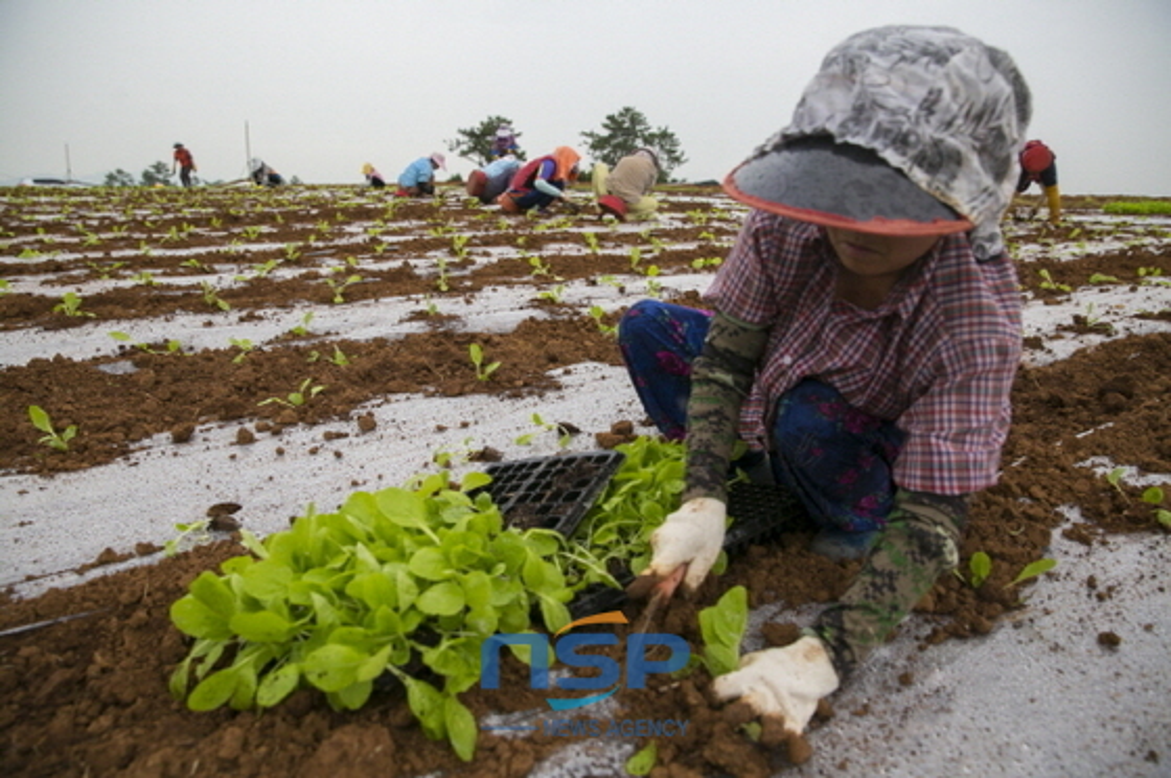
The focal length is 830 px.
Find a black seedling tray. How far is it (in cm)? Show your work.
Position in the image: (550, 488)
Edge pixels: (494, 500), (624, 459)
Size in the image = √((624 − 494)² + (500 − 459)²) = 136 px
True size ≈ 18.8 cm
Distance from the camera = focal length × true size ÷ size in the image = 830 × 18.8 ÷ 136 = 114.7 cm
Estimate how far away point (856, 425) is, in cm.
101.9
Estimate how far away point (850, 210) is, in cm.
67.5
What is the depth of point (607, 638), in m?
0.911
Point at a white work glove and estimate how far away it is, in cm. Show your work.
Position in the image: (783, 682)
Edge pixels: (714, 691), (837, 674)
Size in the image = √((837 − 714)² + (691 − 674)²) = 124 px
True size ≈ 11.7 cm
Distance from the camera = focal length × true size ÷ size in the image = 830 × 11.7 ÷ 124 = 78.3 cm
